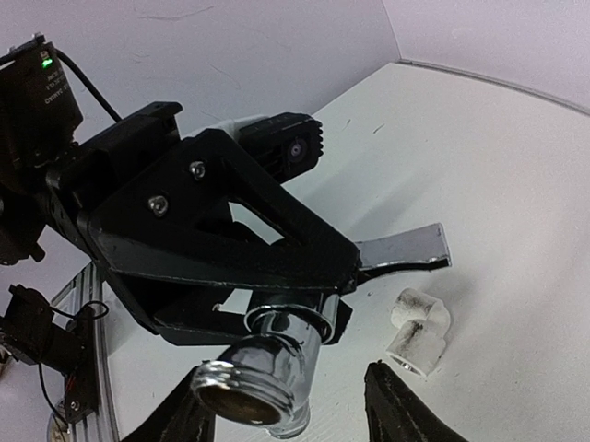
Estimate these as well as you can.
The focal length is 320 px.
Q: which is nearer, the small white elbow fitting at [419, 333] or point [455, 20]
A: small white elbow fitting at [419, 333]
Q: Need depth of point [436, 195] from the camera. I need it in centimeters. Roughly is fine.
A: 32
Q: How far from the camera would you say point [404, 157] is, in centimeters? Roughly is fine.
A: 38
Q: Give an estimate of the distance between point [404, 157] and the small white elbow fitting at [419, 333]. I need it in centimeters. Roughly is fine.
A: 25
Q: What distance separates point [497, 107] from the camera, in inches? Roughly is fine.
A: 14
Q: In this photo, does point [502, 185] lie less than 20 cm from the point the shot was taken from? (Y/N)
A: N
